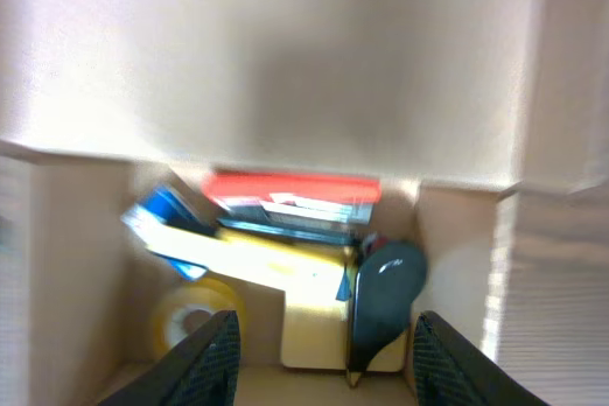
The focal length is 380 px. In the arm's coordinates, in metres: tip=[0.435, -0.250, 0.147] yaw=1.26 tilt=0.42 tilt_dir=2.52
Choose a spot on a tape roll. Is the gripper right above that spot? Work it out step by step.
Tape roll: at (205, 296)
Where the gripper would land: (292, 241)
Error right in the image: about -0.051 m
Error up in the image: about -0.035 m
Image right, in the arm's axes = (cos(yaw), sin(yaw)) = (cos(1.26), sin(1.26)) = (0.306, 0.952)
Image up, in the arm's axes = (-sin(yaw), cos(yaw)) = (-0.952, 0.306)
Move = error right * image right + error up * image up = -0.051 * (0.306, 0.952) + (-0.035) * (-0.952, 0.306) = (0.018, -0.059) m
New position = tip + move = (0.435, -0.250) + (0.018, -0.059) = (0.453, -0.309) m
Length of the move = sqrt(0.018^2 + (-0.059)^2) = 0.062 m
Lined up (within 0.02 m)? 0.062 >= 0.02, so no
